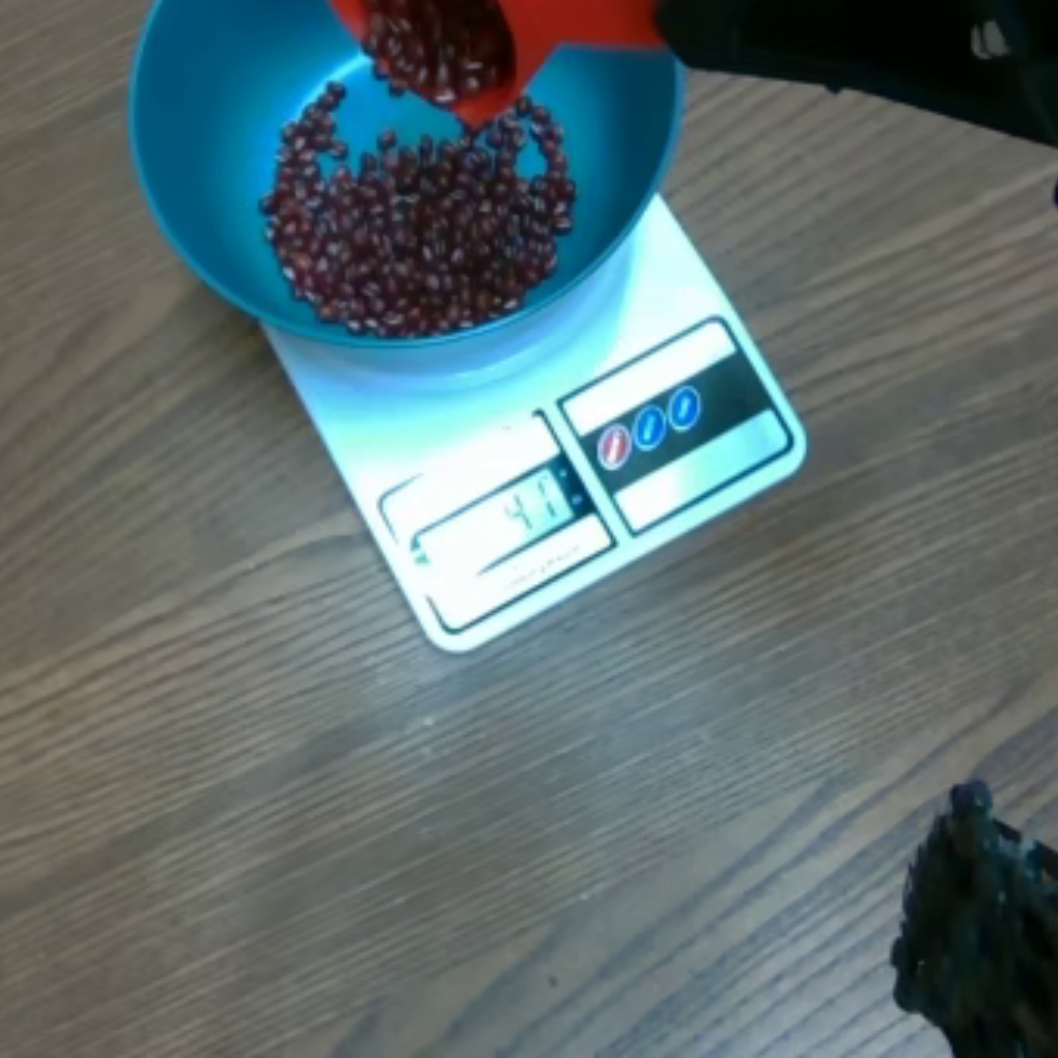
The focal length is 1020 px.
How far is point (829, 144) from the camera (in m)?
0.399
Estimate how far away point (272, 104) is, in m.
0.366
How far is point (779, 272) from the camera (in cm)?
39.0
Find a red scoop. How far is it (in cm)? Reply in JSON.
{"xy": [586, 1], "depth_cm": 20.4}
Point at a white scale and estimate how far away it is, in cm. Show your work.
Position in the image: (546, 446)
Edge pixels: (356, 497), (728, 302)
Span in the image = √((728 − 356)² + (497 − 302)²) = 420 px
Physical span ≈ 15.1 cm
Depth = focal length × physical span ÷ span in the image = 1020 × 15.1 ÷ 420 = 36.7 cm
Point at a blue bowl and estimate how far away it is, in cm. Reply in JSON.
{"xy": [247, 45], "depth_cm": 35.0}
